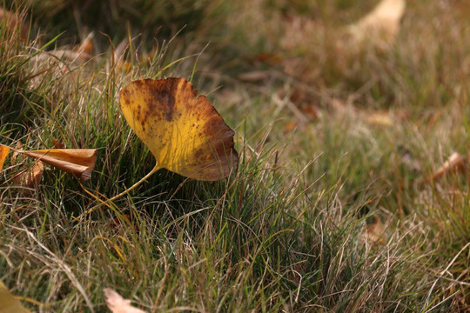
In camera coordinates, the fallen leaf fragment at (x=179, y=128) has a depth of 39.9 cm.
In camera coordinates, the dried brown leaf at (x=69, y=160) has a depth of 39.5 cm.
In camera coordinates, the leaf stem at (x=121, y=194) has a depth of 39.6 cm.
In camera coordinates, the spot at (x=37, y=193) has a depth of 39.6 cm.
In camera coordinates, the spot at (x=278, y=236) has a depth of 41.1 cm.
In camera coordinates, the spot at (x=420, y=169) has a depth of 57.1 cm.
